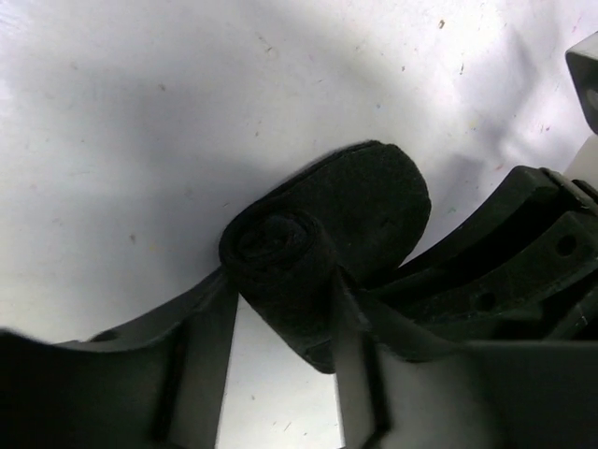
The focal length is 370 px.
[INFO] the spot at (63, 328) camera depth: 12.8 cm
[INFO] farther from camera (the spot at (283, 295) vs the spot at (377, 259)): the spot at (377, 259)
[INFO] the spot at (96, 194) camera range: 11.2 cm
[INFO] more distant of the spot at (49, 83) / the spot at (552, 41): the spot at (552, 41)
